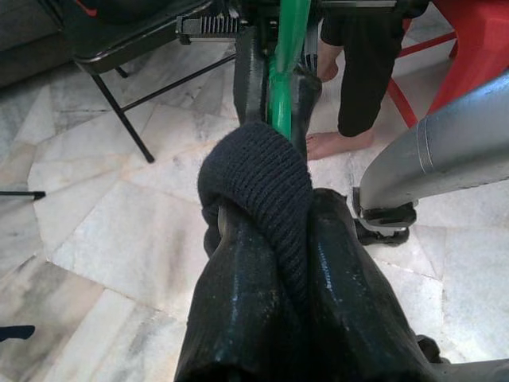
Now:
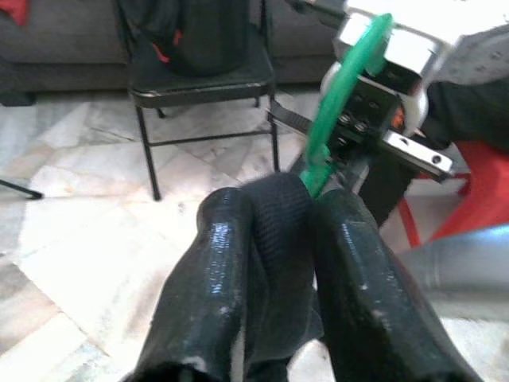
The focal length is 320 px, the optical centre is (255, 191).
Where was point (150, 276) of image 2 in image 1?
[171, 233]
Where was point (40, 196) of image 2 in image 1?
[43, 193]
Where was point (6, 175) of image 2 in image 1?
[2, 185]
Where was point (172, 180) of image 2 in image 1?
[159, 137]
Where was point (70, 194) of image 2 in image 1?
[69, 183]
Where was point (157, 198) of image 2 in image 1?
[151, 160]
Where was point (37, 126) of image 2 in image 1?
[9, 127]
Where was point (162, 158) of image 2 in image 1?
[141, 119]
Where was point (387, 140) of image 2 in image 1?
moved
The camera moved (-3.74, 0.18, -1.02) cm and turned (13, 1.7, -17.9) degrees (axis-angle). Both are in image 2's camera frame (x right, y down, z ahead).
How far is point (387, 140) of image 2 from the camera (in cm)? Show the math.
In image 1: it moved, so can't triangulate
Depth by eye ≈ 17.0 cm
